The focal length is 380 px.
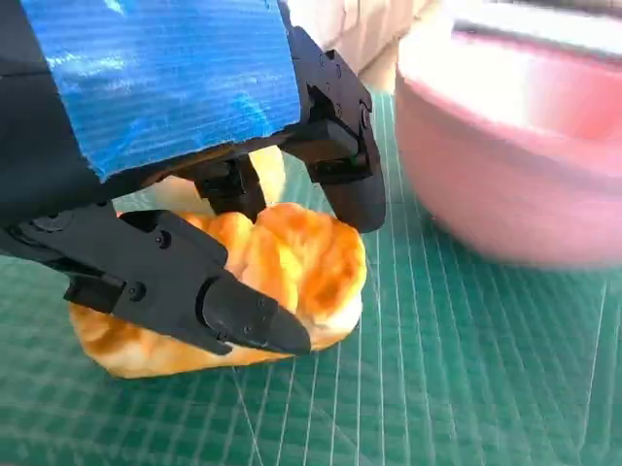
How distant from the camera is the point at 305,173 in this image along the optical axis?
28.9cm

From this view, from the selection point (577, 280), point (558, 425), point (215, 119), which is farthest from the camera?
point (577, 280)

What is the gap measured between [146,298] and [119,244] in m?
0.013

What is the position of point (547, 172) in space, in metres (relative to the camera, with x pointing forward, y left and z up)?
(0.152, -0.096, 0.025)

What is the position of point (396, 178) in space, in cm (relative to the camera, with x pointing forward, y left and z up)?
(30.0, -6.8, 4.5)

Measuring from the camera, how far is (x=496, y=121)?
0.156m

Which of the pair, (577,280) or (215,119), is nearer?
(215,119)

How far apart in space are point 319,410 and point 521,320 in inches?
4.84

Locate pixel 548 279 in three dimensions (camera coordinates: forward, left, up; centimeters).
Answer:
(23.1, -14.6, -2.7)

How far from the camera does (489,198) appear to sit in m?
0.178

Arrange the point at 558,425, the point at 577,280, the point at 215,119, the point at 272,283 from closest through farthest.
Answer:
the point at 215,119 < the point at 272,283 < the point at 558,425 < the point at 577,280

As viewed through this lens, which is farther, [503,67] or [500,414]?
[503,67]

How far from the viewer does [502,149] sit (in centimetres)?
15.8

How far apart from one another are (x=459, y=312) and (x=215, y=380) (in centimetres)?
12.8

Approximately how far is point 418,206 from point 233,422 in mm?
192

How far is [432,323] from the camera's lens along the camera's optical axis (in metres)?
0.193

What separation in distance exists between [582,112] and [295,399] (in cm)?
28.6

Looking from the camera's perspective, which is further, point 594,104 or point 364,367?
point 594,104

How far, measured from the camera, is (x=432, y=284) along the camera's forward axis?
214 millimetres

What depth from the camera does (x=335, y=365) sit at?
16.8 cm

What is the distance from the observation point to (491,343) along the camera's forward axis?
0.188m

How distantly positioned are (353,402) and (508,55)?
27.5 centimetres

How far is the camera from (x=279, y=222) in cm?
12.9
